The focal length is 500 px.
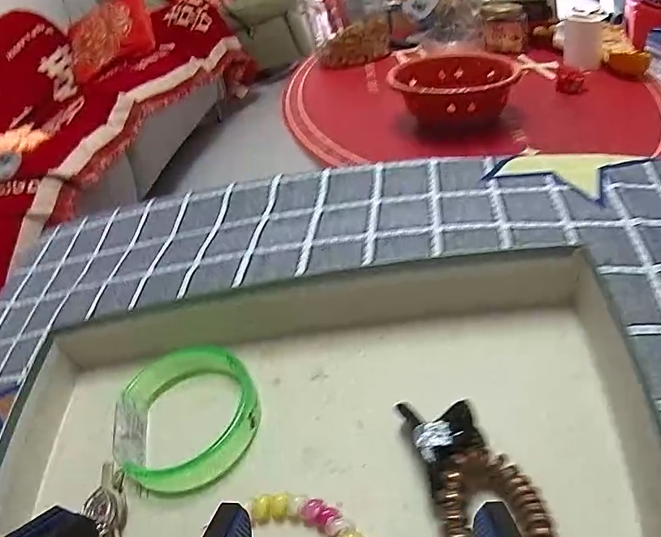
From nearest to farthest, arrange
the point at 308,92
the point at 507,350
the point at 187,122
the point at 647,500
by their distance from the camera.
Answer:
1. the point at 647,500
2. the point at 507,350
3. the point at 308,92
4. the point at 187,122

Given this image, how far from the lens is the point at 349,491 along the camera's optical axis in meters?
0.176

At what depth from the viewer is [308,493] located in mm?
179

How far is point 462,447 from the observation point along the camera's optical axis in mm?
162

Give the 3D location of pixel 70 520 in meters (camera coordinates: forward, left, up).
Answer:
(0.156, 0.103, -0.090)

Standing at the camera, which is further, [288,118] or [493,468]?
[288,118]

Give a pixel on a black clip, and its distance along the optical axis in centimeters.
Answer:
(455,427), 16.5 centimeters

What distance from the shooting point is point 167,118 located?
158.6 centimetres

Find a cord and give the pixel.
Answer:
(110, 509)

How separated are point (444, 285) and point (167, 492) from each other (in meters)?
0.155

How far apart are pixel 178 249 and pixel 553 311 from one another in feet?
0.839

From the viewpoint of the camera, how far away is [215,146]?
196.5 centimetres

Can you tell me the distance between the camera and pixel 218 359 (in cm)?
23.4

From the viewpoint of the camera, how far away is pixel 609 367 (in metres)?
0.179

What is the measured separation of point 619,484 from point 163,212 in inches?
14.75

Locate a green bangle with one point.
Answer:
(244, 420)

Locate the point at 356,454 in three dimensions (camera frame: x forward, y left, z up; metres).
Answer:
(0.188, -0.010, -0.073)

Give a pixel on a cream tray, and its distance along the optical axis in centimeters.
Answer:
(325, 290), 23.1 centimeters

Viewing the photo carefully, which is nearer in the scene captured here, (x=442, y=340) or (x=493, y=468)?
(x=493, y=468)

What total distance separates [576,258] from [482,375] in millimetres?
69

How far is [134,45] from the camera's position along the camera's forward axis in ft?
5.795
